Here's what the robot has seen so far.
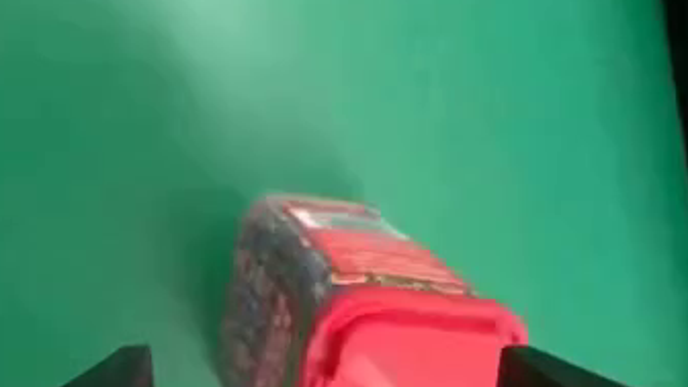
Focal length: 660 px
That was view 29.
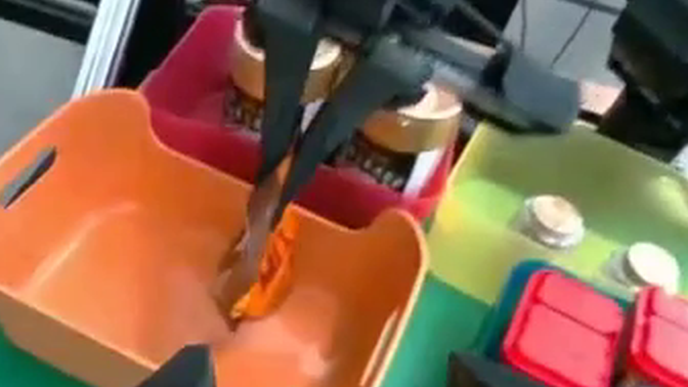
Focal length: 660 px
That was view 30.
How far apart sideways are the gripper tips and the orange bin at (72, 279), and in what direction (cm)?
12.5 centimetres left.

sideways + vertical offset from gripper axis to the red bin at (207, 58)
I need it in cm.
5.4 centimetres left and 2.9 centimetres up.

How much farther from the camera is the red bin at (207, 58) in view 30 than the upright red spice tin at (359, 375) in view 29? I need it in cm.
30.2 centimetres.

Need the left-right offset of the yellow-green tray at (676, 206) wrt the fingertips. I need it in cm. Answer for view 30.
25.5 centimetres right.

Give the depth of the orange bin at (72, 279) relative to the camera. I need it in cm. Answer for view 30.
37.1 centimetres.

